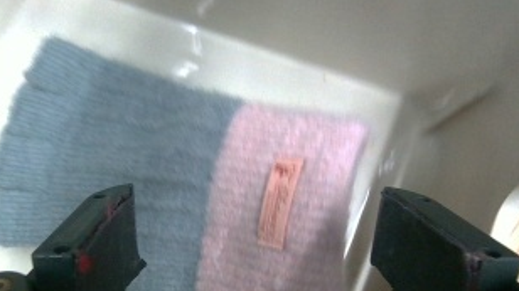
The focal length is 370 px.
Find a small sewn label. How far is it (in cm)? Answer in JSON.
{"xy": [285, 172], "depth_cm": 13.3}
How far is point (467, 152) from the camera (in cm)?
14.8
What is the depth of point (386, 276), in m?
0.096
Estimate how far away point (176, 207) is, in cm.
15.0
